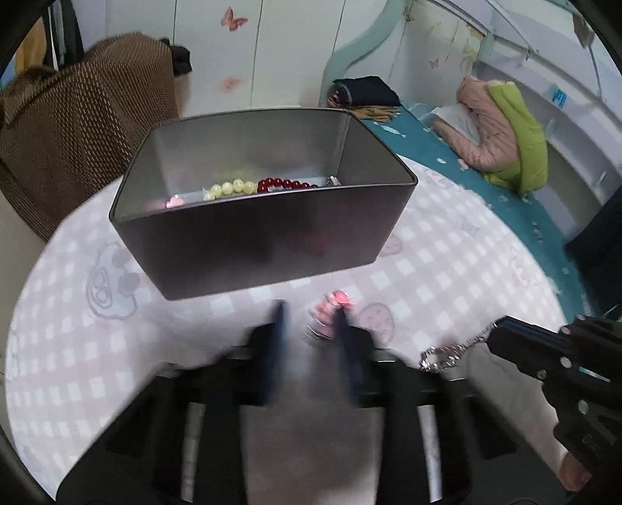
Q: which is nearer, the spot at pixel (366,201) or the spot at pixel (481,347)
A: spot at pixel (366,201)
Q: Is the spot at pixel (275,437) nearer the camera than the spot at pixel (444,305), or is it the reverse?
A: spot at pixel (275,437)
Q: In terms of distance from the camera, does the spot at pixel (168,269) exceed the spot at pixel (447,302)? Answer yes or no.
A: No.
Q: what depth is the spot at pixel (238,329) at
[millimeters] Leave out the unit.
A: 120
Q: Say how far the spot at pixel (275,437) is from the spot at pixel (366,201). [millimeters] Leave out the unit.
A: 122
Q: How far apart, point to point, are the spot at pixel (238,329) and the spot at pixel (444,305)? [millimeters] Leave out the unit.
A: 135
